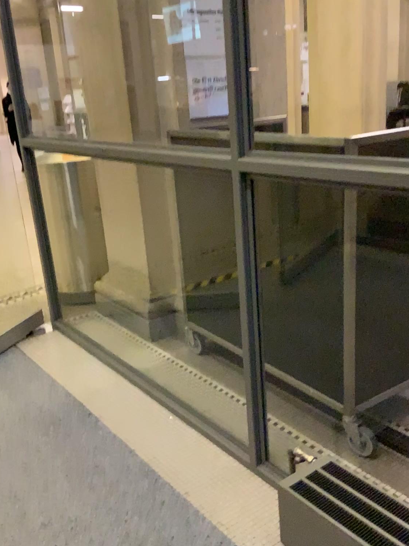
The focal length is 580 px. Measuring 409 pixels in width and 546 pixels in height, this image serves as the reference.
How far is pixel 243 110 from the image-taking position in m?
1.73

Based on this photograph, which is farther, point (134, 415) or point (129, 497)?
point (134, 415)

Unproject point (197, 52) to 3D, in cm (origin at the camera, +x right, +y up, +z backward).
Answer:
(-4, 115, -303)

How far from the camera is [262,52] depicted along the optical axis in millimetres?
3656

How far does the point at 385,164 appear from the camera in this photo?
4.41 ft

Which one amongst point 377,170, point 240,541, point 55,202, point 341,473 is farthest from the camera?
point 55,202

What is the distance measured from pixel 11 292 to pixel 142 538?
2.67 metres

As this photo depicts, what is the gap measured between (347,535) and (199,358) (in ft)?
5.61

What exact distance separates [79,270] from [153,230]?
86cm

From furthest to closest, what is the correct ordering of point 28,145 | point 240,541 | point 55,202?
point 55,202
point 28,145
point 240,541

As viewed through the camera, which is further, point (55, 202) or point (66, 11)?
point (55, 202)

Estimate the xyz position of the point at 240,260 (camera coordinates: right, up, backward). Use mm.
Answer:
(128, 45, -2026)

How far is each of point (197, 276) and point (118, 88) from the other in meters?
1.17

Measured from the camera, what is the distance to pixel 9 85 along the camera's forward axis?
327 cm

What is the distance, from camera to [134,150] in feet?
9.39

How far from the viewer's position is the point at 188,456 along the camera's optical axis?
223 centimetres

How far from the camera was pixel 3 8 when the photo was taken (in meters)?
3.16

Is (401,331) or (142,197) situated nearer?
(401,331)

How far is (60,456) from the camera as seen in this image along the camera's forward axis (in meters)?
2.30

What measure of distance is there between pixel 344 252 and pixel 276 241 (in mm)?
409

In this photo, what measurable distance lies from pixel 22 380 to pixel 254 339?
142 centimetres

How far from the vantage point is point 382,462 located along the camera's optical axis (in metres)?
2.16

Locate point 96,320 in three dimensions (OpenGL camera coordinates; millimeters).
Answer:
(-691, -302, -3715)
